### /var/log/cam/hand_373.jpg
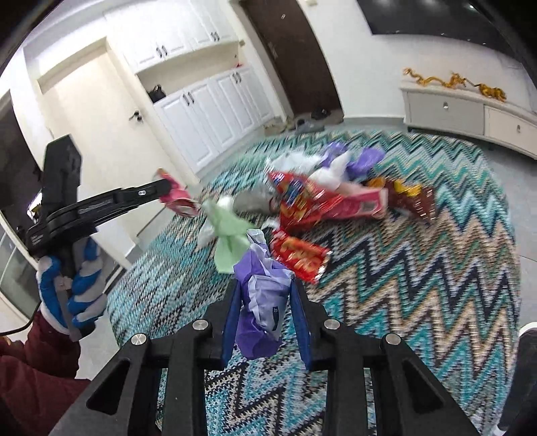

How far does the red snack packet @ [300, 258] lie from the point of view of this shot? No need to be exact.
approximately 20 cm
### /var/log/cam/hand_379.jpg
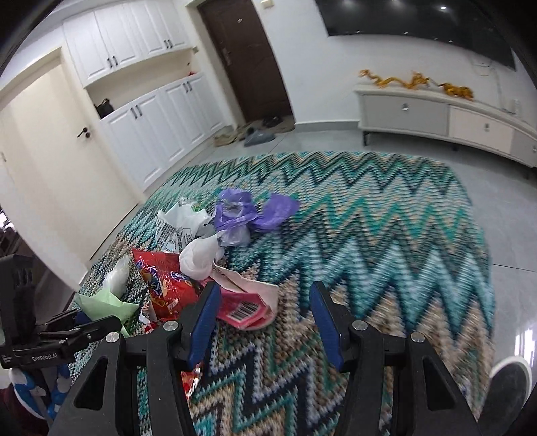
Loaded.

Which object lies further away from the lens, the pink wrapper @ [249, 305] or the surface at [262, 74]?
the surface at [262, 74]
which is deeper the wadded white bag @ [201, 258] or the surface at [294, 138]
the surface at [294, 138]
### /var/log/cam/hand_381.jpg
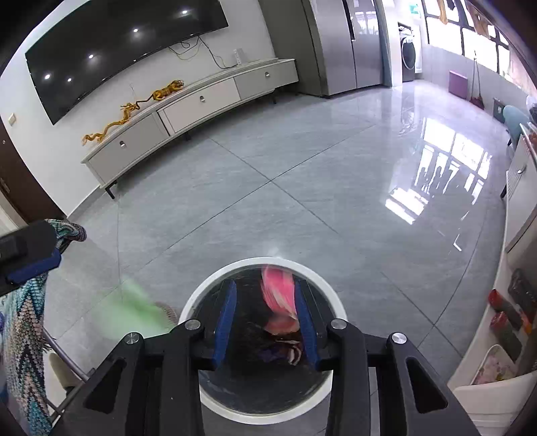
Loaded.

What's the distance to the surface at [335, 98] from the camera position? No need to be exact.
approximately 140 cm
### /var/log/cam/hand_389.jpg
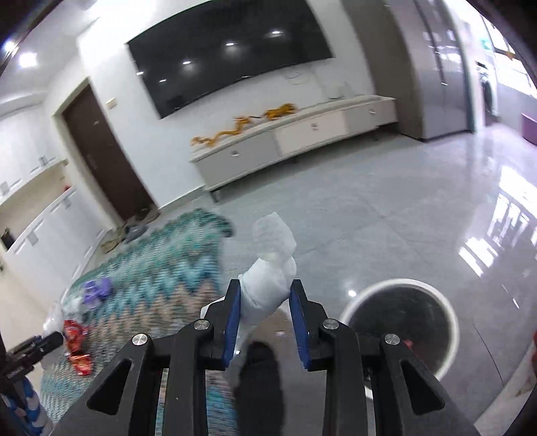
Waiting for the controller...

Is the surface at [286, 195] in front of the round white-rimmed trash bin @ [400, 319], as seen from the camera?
no
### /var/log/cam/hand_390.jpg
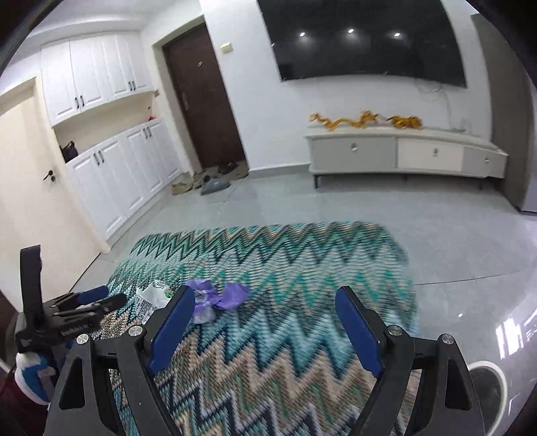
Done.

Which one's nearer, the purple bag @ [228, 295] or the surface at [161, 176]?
the purple bag @ [228, 295]
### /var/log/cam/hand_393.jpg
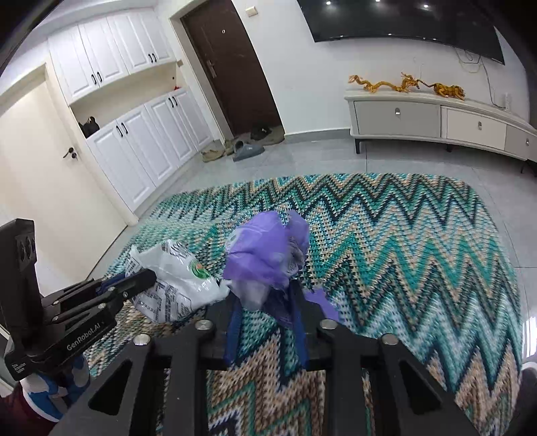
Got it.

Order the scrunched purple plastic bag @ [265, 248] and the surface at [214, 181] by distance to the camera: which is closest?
the scrunched purple plastic bag @ [265, 248]
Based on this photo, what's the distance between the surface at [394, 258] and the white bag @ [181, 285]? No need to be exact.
approximately 18 cm
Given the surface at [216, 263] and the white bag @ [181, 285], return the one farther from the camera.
the surface at [216, 263]
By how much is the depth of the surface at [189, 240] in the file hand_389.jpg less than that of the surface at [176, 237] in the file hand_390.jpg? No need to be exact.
11 cm
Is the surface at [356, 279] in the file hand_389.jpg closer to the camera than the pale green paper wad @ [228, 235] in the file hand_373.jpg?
no
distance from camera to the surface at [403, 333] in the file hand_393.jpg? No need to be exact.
approximately 11 cm
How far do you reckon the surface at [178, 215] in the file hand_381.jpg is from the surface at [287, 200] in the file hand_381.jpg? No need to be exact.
approximately 50 cm
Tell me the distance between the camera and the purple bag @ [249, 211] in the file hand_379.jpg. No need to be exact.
approximately 21 cm
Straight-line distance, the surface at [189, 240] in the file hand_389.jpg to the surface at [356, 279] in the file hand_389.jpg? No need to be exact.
approximately 61 cm
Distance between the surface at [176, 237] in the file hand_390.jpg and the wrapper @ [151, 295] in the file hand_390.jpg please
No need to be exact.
approximately 20 cm
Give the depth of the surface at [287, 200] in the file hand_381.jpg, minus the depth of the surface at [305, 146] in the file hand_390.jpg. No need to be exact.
-80 cm
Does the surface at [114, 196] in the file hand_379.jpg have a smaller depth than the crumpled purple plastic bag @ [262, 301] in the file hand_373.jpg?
no
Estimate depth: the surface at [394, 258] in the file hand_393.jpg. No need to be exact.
approximately 16 cm
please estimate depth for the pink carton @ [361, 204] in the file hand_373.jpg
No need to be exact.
approximately 21 cm
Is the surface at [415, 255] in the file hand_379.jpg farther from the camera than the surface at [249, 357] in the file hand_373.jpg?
yes
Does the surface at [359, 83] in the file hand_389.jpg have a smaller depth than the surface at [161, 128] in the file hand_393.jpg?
yes
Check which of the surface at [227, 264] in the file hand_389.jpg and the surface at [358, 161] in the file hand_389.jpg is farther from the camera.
the surface at [358, 161] in the file hand_389.jpg
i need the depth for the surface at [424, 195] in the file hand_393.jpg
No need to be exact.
approximately 19 cm
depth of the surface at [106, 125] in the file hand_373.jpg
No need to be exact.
approximately 126 cm
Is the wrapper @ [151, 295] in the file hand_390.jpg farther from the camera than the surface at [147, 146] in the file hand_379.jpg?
no
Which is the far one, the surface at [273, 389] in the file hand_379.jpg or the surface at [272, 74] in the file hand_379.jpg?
the surface at [272, 74] in the file hand_379.jpg
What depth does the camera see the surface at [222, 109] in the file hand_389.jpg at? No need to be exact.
approximately 144 cm
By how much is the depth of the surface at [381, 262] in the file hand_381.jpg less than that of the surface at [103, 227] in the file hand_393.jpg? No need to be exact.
95 cm
